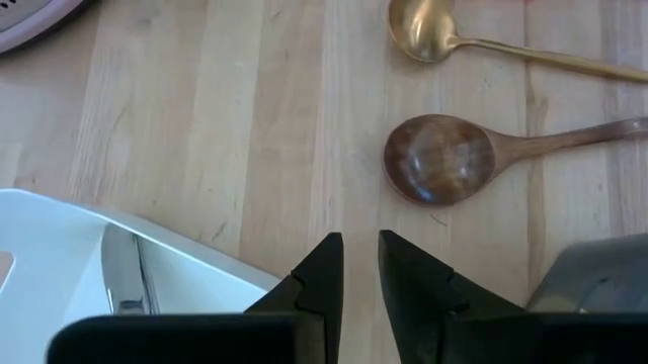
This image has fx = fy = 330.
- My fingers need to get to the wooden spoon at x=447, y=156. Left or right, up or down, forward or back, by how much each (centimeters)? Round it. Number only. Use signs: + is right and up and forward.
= +6, +1, +9
